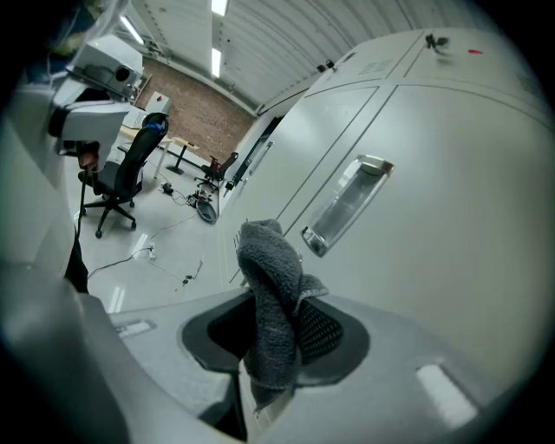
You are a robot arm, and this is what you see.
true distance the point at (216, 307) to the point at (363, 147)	18.6 centimetres
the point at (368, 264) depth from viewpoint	8.1 centimetres
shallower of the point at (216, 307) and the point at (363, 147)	The point at (216, 307)
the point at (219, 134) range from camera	333.7 centimetres
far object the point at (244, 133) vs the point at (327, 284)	The point at (244, 133)
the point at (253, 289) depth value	9.2 centimetres
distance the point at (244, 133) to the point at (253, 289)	452.2 centimetres
